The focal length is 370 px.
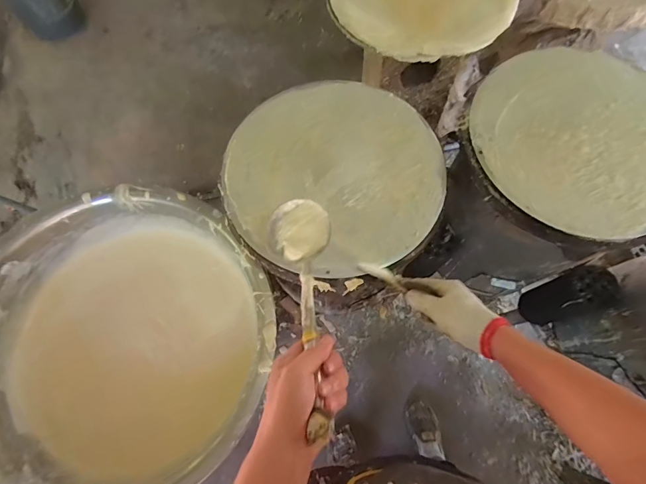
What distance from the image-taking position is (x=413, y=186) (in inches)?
25.24

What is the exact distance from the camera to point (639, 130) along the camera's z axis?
657 mm

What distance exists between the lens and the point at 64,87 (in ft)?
6.26

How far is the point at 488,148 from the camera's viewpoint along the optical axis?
655mm

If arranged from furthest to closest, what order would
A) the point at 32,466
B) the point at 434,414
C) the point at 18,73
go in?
the point at 18,73, the point at 434,414, the point at 32,466

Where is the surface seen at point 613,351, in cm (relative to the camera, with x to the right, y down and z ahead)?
(63.5, 24.0, 81.5)

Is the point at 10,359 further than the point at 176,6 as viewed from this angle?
No

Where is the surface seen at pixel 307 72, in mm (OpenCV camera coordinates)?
(-74, -780, 1713)

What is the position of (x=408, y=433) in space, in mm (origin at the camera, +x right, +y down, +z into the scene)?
(281, 628, 1221)

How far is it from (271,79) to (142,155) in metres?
0.71

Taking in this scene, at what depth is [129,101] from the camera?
6.280 ft

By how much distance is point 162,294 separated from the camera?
78.3cm

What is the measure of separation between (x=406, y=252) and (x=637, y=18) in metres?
0.90

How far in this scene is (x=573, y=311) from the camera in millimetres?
915

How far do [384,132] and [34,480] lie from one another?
82.7cm

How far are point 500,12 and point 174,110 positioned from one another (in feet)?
5.26

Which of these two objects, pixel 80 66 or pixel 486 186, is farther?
pixel 80 66

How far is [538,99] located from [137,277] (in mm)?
856

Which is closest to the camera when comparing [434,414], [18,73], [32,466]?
[32,466]

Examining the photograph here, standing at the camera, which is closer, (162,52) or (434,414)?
(434,414)

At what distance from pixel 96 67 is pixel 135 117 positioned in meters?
0.41

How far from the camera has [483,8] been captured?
2.570 feet

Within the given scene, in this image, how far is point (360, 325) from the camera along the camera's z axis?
135.3cm
